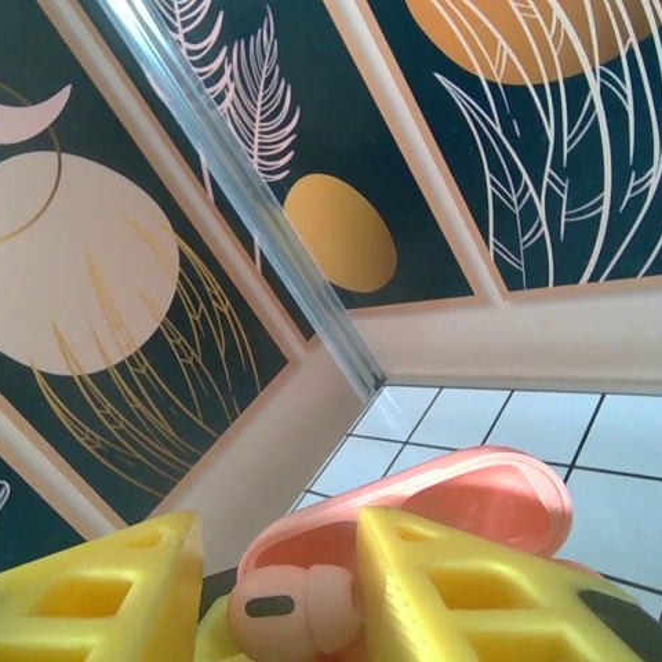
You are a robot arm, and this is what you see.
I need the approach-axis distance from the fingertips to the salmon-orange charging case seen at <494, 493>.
Approximately 0.2 in.

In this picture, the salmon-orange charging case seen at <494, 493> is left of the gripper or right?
Right.

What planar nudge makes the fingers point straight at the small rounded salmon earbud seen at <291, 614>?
Right: 0.1 in / down: 0.4 in.

